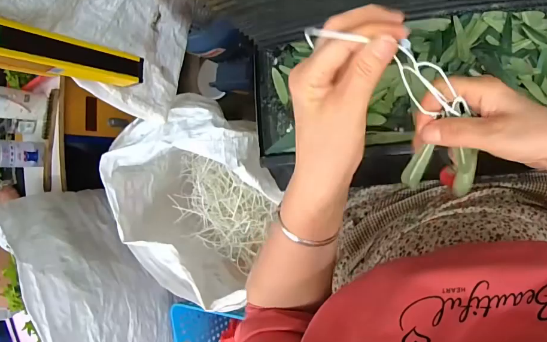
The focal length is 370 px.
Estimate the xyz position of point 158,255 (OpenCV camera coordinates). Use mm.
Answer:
(-206, 144, 609)

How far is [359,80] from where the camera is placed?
0.221 meters

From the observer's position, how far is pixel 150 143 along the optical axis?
557 mm

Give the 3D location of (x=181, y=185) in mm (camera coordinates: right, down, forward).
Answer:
(-206, 34, 802)

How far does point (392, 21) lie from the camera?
0.206 meters

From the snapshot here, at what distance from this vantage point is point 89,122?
1090 millimetres

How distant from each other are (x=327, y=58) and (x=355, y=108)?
0.037 meters

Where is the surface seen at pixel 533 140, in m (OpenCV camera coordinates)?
(0.177, -0.019, 0.209)

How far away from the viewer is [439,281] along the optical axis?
24.6 centimetres

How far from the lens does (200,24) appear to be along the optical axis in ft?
2.030

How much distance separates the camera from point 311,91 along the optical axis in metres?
0.236

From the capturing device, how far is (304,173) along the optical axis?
0.265 m

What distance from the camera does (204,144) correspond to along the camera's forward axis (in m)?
0.525
